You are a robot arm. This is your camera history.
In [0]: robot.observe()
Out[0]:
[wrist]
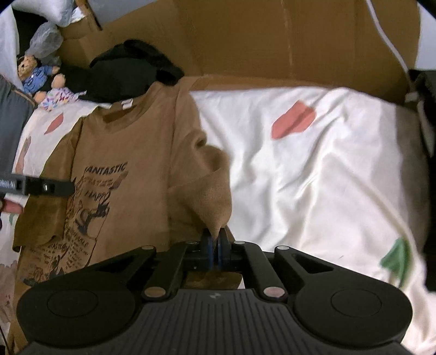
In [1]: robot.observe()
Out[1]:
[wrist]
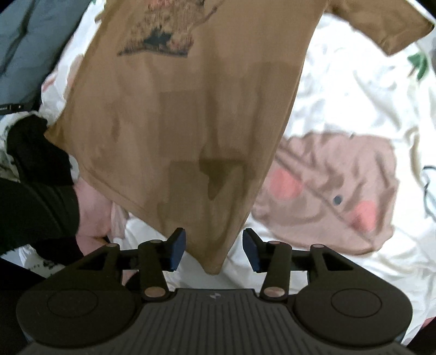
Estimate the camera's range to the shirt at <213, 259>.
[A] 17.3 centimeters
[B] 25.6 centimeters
[B]
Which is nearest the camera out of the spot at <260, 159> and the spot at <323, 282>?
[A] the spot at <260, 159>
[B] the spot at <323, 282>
[B]
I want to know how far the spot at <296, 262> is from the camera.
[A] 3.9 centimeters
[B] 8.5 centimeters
[B]
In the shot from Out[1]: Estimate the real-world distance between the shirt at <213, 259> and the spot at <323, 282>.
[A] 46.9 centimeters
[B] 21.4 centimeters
[B]
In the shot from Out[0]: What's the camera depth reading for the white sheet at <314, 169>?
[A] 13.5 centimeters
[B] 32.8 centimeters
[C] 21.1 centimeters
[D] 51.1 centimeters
[C]
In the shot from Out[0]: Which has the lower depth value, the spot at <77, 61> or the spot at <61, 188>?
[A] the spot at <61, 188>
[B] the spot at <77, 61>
[A]
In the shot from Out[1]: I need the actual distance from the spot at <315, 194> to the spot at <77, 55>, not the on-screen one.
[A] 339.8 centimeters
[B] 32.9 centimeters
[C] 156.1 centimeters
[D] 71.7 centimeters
[D]
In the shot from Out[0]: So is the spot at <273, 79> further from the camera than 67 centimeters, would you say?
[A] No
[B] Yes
[A]
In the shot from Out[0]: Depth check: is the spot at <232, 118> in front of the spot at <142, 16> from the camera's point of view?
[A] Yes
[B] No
[A]
